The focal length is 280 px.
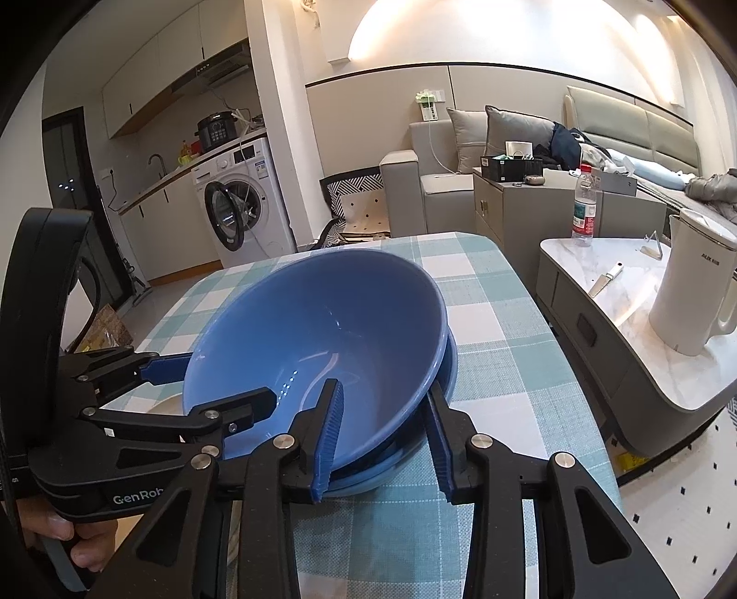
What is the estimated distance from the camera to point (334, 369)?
209 millimetres

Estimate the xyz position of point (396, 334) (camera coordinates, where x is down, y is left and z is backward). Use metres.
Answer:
(0.010, -0.010, -0.184)

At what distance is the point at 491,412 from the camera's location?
0.218 meters

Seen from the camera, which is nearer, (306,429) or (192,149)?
(306,429)

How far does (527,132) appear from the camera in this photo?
1.125 metres

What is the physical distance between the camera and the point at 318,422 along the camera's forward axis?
0.089 meters

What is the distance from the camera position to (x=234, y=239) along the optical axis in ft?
4.932

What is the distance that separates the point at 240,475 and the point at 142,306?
8.868ft

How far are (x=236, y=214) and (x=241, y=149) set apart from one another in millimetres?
444

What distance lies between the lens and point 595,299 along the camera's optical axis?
0.433 metres

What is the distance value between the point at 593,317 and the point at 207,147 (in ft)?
7.108

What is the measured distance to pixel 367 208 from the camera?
6.781ft

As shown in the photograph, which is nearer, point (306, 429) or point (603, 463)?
point (306, 429)

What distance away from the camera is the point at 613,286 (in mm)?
450

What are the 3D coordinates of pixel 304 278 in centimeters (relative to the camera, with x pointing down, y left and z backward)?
(-3.2, 6.1, -21.7)

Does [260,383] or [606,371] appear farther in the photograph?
[606,371]

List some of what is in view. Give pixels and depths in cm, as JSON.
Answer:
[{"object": "marble side table", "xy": [622, 300], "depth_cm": 41.2}, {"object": "beige plate", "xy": [161, 408], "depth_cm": 23.0}, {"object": "blue bowl", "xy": [300, 323], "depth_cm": 22.0}]

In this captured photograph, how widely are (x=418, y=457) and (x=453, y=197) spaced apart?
1291 mm
